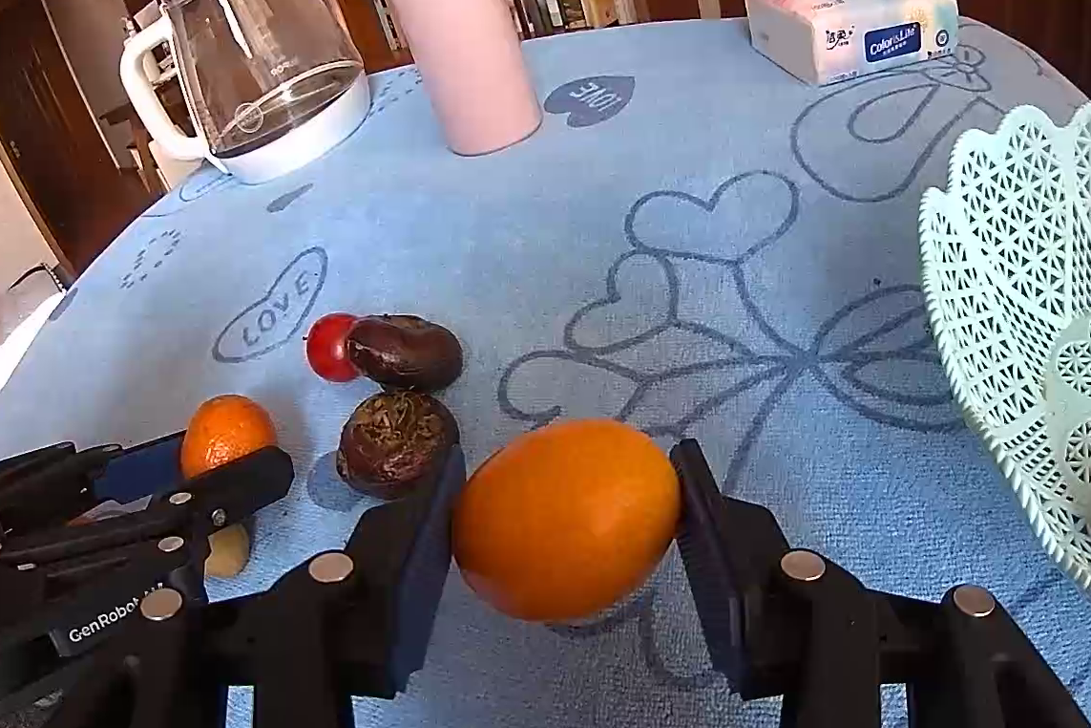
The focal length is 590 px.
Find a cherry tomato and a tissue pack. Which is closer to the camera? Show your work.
Cherry tomato: at (326, 340), depth ≈ 22.0 cm
Tissue pack: at (846, 8), depth ≈ 29.2 cm
Comparison: 22.0 < 29.2
Closer to the camera: cherry tomato
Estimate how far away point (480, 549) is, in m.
0.098
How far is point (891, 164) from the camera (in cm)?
24.2
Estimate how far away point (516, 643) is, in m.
0.138
